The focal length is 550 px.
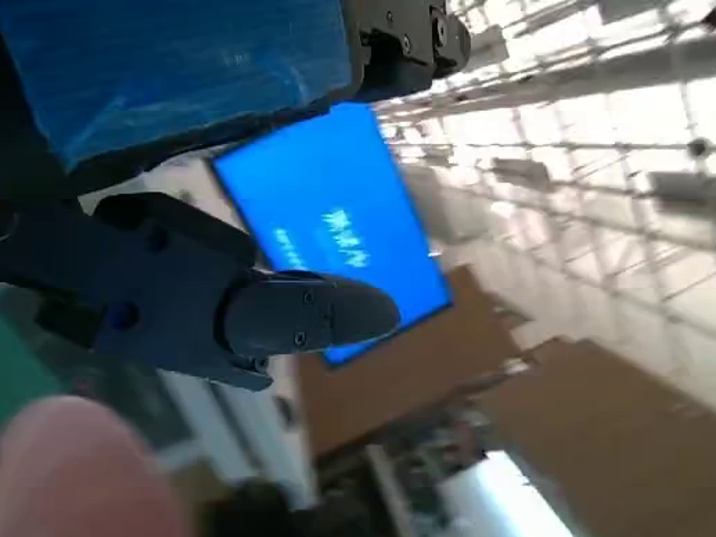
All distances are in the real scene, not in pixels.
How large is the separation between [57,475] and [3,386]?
0.453ft

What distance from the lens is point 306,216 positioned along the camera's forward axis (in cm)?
119.9

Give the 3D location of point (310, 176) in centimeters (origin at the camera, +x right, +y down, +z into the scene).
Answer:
(-10.3, -20.2, 118.4)

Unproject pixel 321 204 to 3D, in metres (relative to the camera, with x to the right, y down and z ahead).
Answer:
(-0.080, -0.143, 1.204)

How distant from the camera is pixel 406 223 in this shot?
1.28m

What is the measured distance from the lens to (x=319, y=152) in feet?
3.88

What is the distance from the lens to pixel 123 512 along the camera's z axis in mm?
338

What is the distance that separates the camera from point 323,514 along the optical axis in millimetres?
3071

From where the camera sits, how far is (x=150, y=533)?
35.1cm

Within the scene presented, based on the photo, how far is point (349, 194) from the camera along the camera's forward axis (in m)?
1.22

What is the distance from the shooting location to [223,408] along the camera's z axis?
3.598 ft

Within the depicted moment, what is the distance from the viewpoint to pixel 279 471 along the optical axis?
1.14 meters

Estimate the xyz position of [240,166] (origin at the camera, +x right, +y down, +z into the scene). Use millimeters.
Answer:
(-246, -213, 1133)
